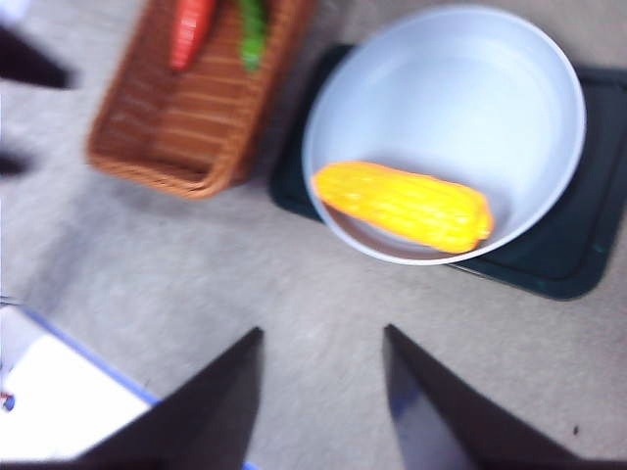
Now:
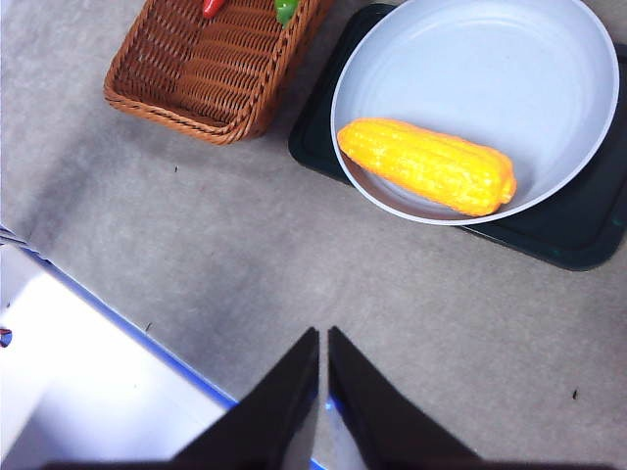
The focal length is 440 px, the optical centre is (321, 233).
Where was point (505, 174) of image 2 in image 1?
[479, 211]
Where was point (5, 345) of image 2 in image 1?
[9, 409]
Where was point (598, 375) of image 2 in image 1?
[596, 408]
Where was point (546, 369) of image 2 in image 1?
[544, 406]
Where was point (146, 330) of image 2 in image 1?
[145, 386]
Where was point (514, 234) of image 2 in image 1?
[499, 268]
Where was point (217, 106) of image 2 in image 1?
[196, 157]
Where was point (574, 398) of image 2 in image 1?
[575, 434]
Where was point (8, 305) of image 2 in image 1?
[10, 369]
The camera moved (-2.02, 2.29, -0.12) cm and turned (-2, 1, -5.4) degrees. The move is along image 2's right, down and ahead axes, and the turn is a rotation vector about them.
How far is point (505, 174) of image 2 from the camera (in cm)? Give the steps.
Match in image 1: (479, 211)
Lens distortion: small
Corrected for the turn = (479, 211) rotated by (2, -1, 5.4) degrees = (473, 210)
Disparity in y = 210 − 174 = 36 px
Pixels from centre = 210 − 233 = -23 px
Depth = (focal length × move down − pixels from centre × move ahead) ÷ disparity = (440 × 2.29 − (-23) × (-0.12)) ÷ 36 = (1007.6 − 2.76) ÷ 36 = 1004.84 ÷ 36 = 27.9 cm
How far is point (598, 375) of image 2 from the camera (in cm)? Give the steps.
Match in image 1: (596, 408)
Lens distortion: small
Corrected for the turn = (596, 408) rotated by (2, -1, 5.4) degrees = (565, 413)
Disparity in y = 413 − 375 = 38 px
Pixels from centre = 413 − 233 = 180 px
Depth = (focal length × move down − pixels from centre × move ahead) ÷ disparity = (440 × 2.29 − 180 × (-0.12)) ÷ 38 = (1007.6 − (-21.6)) ÷ 38 = 1029.2 ÷ 38 = 27.1 cm
